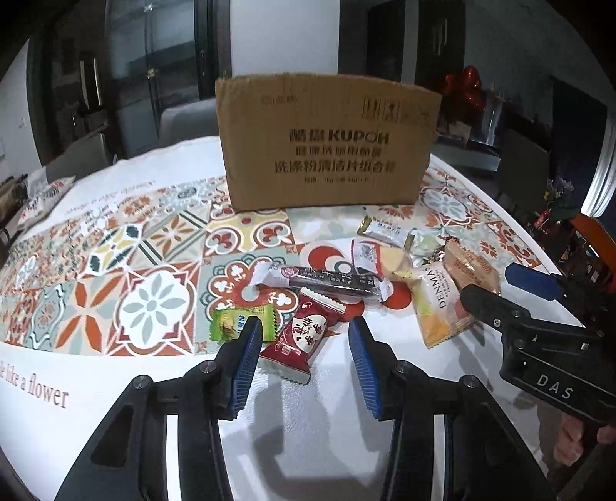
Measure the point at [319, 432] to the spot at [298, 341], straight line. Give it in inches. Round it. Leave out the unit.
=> 2
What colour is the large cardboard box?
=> Brown
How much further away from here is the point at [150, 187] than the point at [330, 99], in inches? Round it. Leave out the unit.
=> 6
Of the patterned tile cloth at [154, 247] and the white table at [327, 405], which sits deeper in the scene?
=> patterned tile cloth
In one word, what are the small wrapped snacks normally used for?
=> Eating
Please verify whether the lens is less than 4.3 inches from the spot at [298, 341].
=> Nope
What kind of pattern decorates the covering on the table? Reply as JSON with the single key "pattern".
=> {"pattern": "floral and geometric tiles"}
